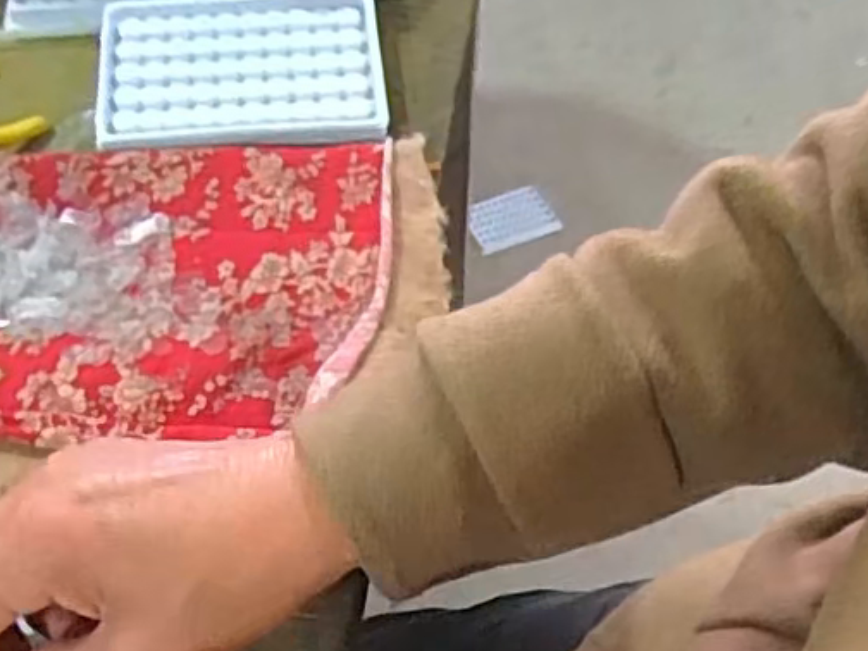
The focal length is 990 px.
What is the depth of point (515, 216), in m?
1.379
